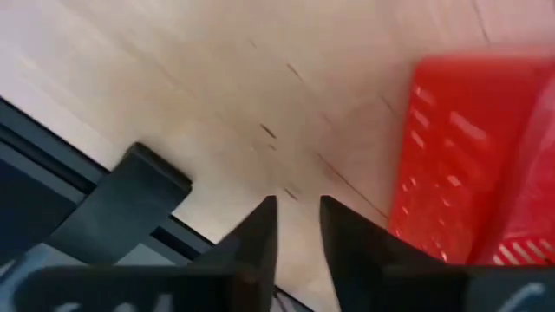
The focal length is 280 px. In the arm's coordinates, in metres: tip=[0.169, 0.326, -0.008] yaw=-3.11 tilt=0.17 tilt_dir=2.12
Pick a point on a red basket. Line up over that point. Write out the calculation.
Red basket: pixel (473, 215)
Where the gripper would land: (302, 202)
Error right in the image ≈ 0.035 m
Error up in the image ≈ 0.024 m (measured in the arm's xy plane; from this camera angle, the point appears below the landing spot)
Image right, in the arm's axes = (cos(yaw), sin(yaw)) = (cos(-3.11), sin(-3.11)) = (-1.000, -0.032)
Image up, in the arm's axes = (-sin(yaw), cos(yaw)) = (0.032, -1.000)
Move = error right × image right + error up × image up = 0.035 × (-1.000, -0.032) + 0.024 × (0.032, -1.000) = (-0.034, -0.025) m
Target = tip + move = (0.169, 0.326) + (-0.034, -0.025) = (0.135, 0.301) m
Distance to move = √((-0.034)² + (-0.025)²) = 0.042 m
Lined up before the move (within 0.02 m)? 0.042 ≥ 0.02, so no
